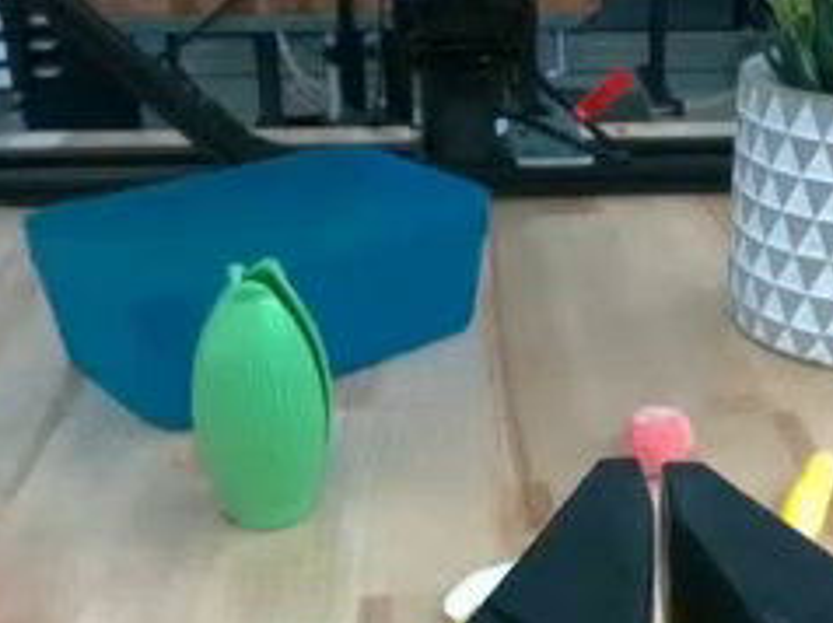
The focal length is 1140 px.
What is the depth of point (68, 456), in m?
0.444
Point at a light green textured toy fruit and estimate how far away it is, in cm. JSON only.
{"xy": [264, 400], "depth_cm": 38.0}
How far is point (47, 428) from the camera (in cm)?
46.4
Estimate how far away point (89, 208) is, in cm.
52.0
